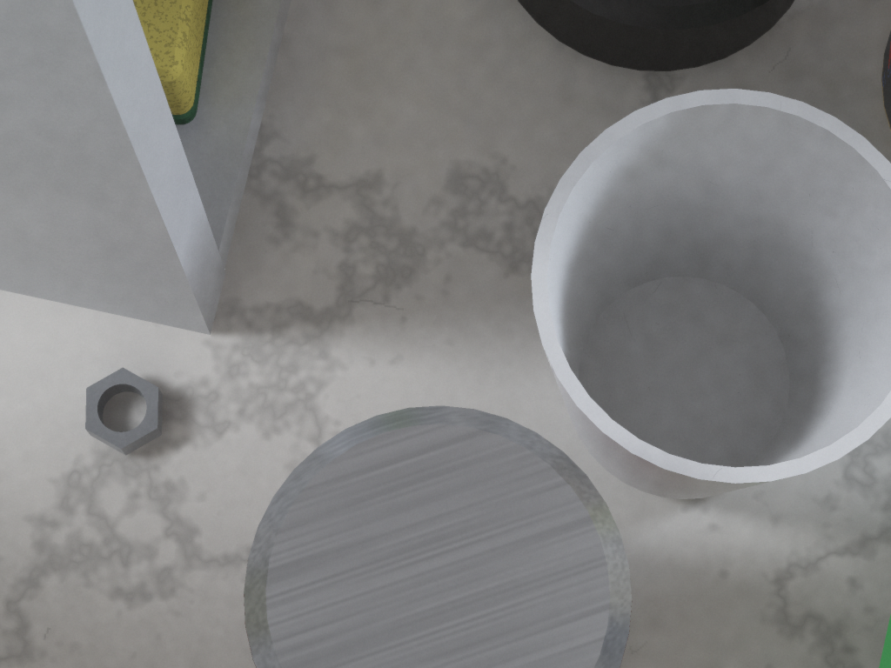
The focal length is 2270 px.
### Is it the case that the spot at pixel (x=444, y=657) lies farther from the camera than the cup seen at (x=719, y=292)?
Nope

### Give me the range from the camera to the nut seen at (x=113, y=388).
It's roughly 20.0 inches from the lens.

### How far off is the spot at pixel (x=309, y=478) from whoever took this picture?
The spot at pixel (x=309, y=478) sits about 15.2 inches away.

### depth check: the spot at pixel (x=606, y=628) vs the spot at pixel (x=315, y=260), which is farther
Looks like the spot at pixel (x=315, y=260).

### How far would I have to move to get from the spot at pixel (x=117, y=295) to the spot at pixel (x=475, y=401) in a straight line?
roughly 3.3 inches

